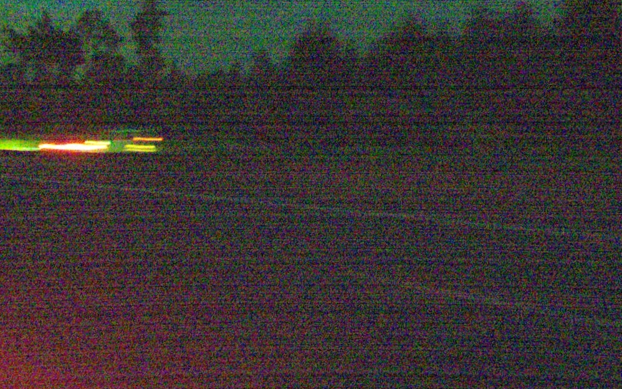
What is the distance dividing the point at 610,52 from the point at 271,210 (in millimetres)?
48029

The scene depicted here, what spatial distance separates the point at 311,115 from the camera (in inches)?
2827

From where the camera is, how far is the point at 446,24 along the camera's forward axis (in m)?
60.5

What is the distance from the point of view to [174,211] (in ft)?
38.2

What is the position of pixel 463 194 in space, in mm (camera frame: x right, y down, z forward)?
(2694, -1, 10942)

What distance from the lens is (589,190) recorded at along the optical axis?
9502 mm

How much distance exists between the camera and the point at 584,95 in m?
47.9

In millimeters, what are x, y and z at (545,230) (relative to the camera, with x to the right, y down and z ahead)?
(3281, 479, 8684)

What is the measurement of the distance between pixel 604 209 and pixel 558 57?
146 ft

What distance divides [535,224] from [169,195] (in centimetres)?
863

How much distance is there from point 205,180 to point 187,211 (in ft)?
14.3

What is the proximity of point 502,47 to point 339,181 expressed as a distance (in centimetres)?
4515

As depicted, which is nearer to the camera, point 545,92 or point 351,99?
point 545,92

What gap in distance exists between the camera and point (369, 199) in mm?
12234

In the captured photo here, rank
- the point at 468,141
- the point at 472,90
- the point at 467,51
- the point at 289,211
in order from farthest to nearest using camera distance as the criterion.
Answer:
the point at 467,51 → the point at 472,90 → the point at 468,141 → the point at 289,211

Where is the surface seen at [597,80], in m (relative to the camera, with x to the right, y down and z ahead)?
(22.76, -8.72, 47.91)

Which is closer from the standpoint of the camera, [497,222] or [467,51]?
[497,222]

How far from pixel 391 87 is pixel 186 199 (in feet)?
183

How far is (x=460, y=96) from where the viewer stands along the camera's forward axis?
5719 cm

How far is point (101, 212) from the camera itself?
466 inches

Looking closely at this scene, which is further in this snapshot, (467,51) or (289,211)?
(467,51)

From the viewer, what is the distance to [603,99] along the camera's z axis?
159 ft

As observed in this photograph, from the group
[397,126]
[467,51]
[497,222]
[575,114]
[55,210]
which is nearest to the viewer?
[497,222]
